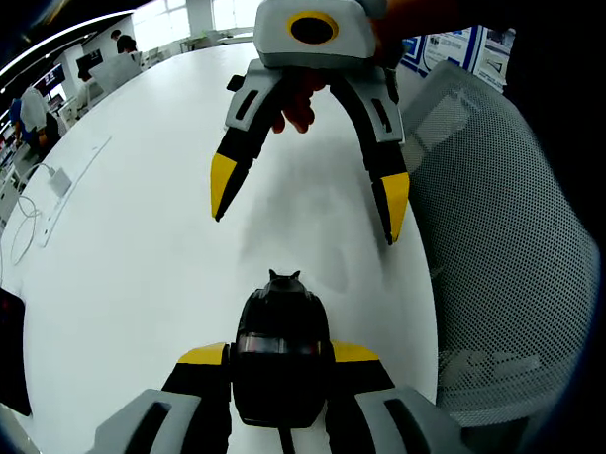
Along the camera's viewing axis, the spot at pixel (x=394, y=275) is 18.8 cm out.
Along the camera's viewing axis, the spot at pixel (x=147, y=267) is 17.1 cm out.
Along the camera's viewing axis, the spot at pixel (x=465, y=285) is 17.1 cm out.
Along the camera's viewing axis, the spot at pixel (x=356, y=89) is 11.7 cm out.
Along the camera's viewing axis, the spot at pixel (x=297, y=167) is 25.7 cm out.
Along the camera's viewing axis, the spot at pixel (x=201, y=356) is 7.4 cm out.
